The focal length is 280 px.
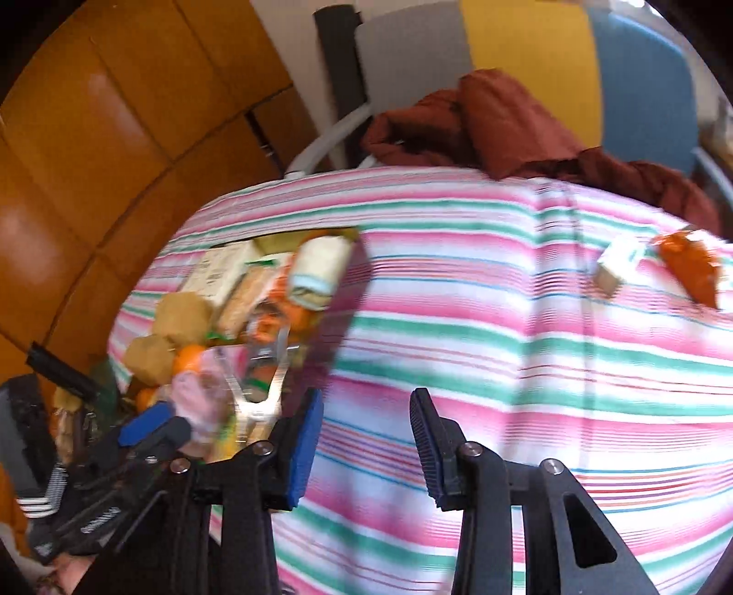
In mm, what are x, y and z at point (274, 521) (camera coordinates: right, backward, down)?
(-73, -177, 164)

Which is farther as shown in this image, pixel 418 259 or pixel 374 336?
pixel 418 259

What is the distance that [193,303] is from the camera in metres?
0.281

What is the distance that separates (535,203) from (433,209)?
135 millimetres

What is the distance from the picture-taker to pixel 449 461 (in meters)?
0.070

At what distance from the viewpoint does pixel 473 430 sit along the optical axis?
178mm

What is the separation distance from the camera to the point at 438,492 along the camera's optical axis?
6.5cm

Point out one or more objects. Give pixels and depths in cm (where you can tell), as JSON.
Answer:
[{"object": "orange packet", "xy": [686, 266]}, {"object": "tablecloth", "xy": [503, 321], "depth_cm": 21.5}, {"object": "crowded tray", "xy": [348, 293], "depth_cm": 23.5}]

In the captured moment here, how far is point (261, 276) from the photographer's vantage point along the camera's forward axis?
0.290m

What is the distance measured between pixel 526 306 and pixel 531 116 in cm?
29.1

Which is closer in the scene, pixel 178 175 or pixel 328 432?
pixel 328 432

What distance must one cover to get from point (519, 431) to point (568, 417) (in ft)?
0.129

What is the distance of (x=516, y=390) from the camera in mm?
187

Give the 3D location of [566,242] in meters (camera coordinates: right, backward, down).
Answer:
(0.209, -0.230, -0.080)

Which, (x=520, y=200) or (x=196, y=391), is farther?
(x=520, y=200)

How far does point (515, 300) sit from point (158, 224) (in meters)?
0.963

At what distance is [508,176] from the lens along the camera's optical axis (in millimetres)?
307

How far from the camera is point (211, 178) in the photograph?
0.816 meters
